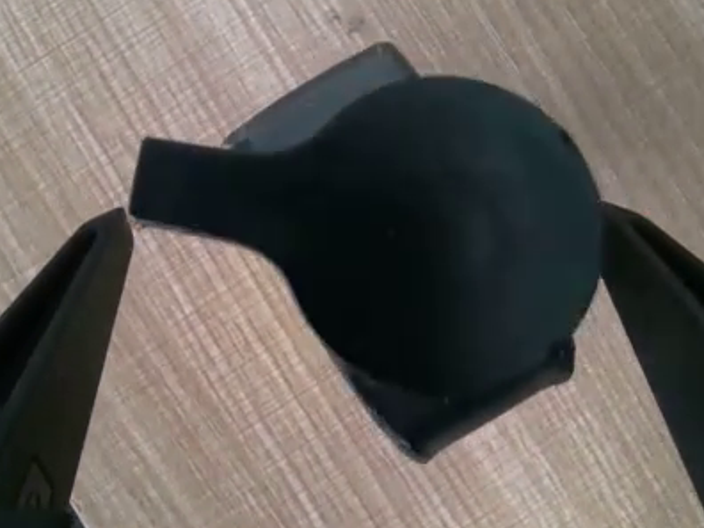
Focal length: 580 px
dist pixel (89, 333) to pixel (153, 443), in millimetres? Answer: 99
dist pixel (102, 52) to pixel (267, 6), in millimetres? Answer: 57
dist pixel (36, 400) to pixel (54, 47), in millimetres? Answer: 152
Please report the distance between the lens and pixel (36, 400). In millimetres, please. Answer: 75
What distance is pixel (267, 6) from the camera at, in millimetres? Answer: 188
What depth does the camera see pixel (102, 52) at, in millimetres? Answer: 184
